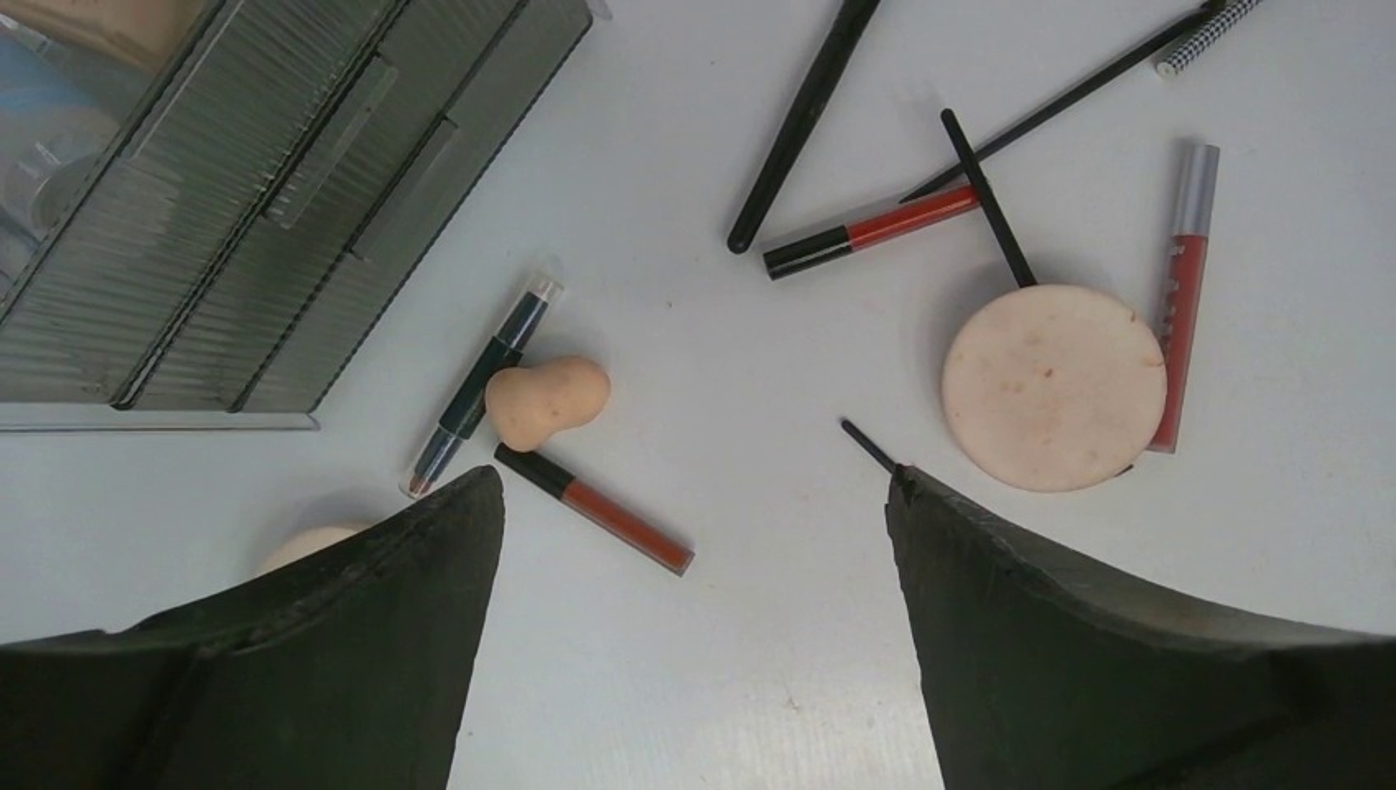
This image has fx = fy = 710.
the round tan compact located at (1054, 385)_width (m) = 0.087
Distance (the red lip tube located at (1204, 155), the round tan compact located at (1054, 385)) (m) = 0.121
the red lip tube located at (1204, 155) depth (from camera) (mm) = 300
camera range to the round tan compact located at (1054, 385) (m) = 0.292
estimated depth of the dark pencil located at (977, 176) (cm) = 30.4
